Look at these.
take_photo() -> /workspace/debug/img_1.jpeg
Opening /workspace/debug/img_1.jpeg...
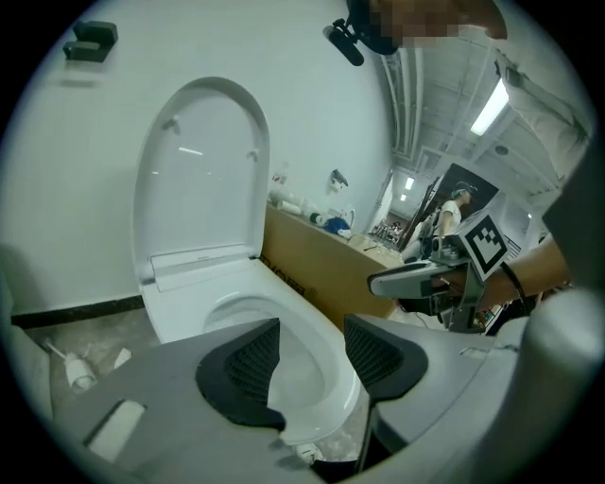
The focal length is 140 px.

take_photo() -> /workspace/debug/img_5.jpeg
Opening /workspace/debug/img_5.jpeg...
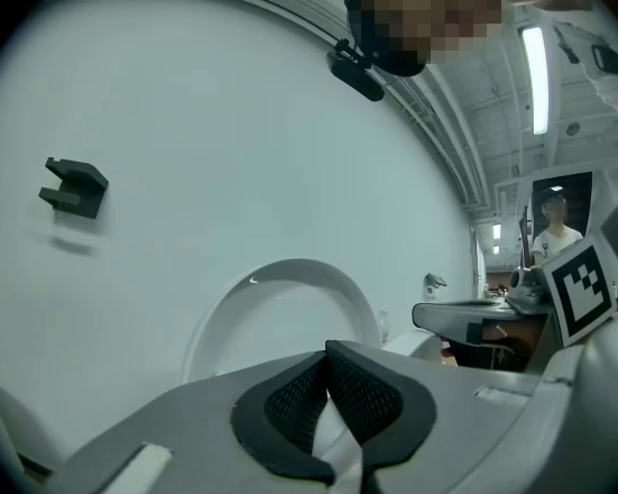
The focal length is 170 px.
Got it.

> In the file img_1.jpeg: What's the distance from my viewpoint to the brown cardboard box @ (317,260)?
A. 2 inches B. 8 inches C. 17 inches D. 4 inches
C
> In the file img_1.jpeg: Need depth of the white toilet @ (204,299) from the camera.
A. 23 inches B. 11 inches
B
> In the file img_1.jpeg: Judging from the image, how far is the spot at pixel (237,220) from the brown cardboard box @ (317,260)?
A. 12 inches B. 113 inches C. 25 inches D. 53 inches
A
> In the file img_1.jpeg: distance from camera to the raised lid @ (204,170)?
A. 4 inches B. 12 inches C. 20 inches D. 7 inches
B
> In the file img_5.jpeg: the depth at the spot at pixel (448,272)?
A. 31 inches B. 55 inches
B
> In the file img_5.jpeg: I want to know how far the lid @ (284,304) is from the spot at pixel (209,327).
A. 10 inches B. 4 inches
B
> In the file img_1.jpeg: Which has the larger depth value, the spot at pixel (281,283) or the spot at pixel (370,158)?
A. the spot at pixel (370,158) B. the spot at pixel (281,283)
A
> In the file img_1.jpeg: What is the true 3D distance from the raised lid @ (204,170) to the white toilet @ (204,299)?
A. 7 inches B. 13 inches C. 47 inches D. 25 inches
B
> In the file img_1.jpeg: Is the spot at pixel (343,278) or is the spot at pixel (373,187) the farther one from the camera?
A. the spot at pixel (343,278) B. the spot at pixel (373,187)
B
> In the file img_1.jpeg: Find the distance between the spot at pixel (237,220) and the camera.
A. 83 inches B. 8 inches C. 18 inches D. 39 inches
C
